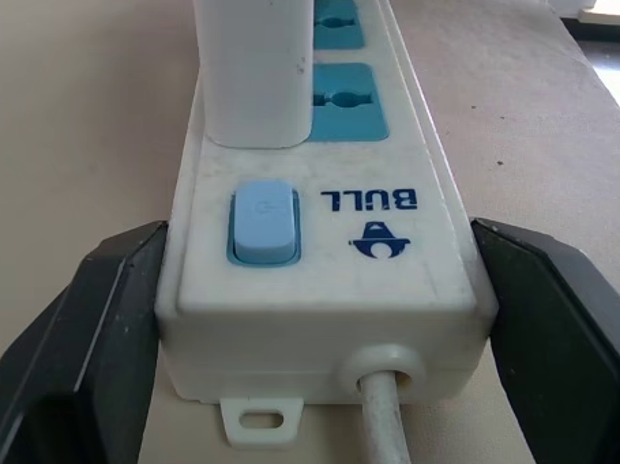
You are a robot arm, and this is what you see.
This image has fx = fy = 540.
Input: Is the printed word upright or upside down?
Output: The printed word appears upside down.
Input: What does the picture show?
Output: A white BULL power strip with a light blue button, teal sockets and a white block on top sits between two black gripper fingers.
Input: Estimate the distance that separates the spot at pixel 530,132 and the white charger at 254,8.
Output: From the spot at pixel 530,132 to the white charger at 254,8 it is 12.1 centimetres.
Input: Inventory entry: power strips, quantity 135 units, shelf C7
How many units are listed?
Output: 135 units
Input: How far from the camera would you say the white charger at 254,8 is?
Output: From the viewpoint of this photo, the white charger at 254,8 is 9.0 centimetres away.
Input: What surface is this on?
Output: It is on a plain, flat, beige-grey surface with a few small dark specks.
